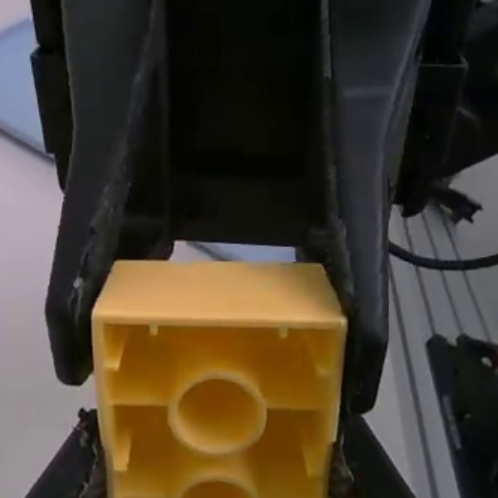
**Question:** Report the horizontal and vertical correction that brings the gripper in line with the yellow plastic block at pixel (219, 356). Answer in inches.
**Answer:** right: 0.1 inches and up: 1.1 inches

